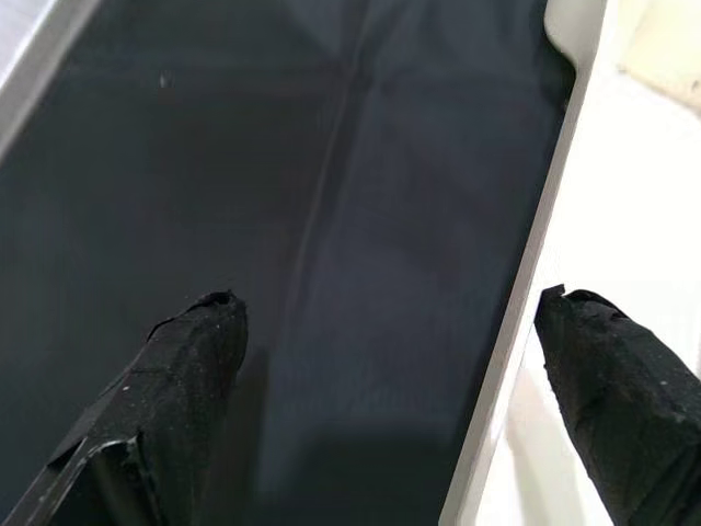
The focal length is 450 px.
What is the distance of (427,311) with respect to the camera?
0.137 m

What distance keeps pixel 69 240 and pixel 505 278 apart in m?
0.147

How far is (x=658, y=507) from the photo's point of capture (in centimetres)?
6.4

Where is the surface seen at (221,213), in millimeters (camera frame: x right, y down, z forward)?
(-45, -16, 154)

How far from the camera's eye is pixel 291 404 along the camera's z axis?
0.416ft

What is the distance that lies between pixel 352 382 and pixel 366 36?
13.6 cm

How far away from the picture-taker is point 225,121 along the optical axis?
170 millimetres

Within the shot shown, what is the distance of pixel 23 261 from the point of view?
5.94 inches

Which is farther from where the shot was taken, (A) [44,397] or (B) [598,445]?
(A) [44,397]

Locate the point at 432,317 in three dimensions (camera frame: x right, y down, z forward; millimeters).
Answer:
(25, 18, 136)

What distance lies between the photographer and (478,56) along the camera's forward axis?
0.564 ft

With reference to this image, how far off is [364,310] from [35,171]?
0.455 ft

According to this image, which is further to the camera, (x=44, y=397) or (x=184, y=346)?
(x=44, y=397)

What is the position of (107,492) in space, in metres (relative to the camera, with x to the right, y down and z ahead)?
(-0.031, 0.030, 0.057)

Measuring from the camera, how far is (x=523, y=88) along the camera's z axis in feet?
0.547

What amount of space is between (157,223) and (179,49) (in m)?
0.086

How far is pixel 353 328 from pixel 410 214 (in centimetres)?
4.4

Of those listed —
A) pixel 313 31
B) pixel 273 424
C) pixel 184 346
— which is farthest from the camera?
pixel 313 31

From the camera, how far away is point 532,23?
6.91 inches

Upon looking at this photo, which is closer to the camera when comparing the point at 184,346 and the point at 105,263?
the point at 184,346

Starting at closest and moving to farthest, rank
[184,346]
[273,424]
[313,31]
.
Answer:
[184,346] → [273,424] → [313,31]

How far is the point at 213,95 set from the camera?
0.573ft
